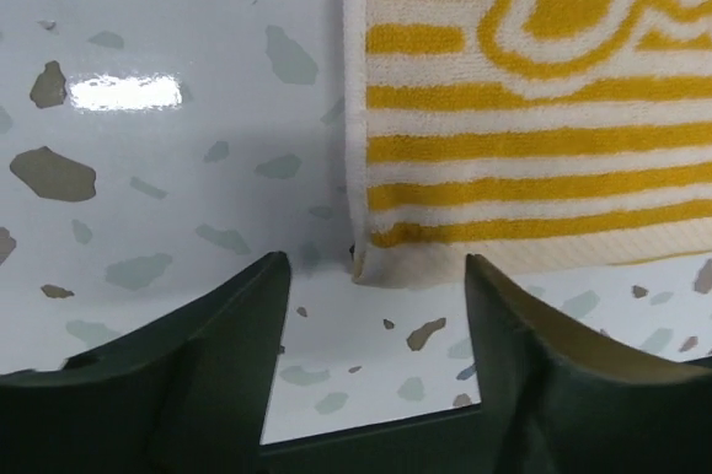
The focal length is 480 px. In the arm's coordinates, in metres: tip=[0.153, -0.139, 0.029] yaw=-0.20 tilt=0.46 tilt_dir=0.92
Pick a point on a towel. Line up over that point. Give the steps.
Towel: at (567, 57)
Where the gripper would land: (367, 239)
Error right in the image ≈ 0.061 m
Error up in the image ≈ 0.059 m
Image right, in the arm's axes = (cos(yaw), sin(yaw)) = (cos(-0.20), sin(-0.20)) = (0.980, -0.199)
Image up, in the arm's axes = (-sin(yaw), cos(yaw)) = (0.199, 0.980)
Move = error right × image right + error up × image up = 0.061 × (0.980, -0.199) + 0.059 × (0.199, 0.980) = (0.072, 0.046) m
Goal = tip + move = (0.153, -0.139) + (0.072, 0.046) = (0.225, -0.093) m
Length of the move = √(0.072² + 0.046²) = 0.085 m
Lined up already (within 0.02 m)? 0.085 ≥ 0.02, so no
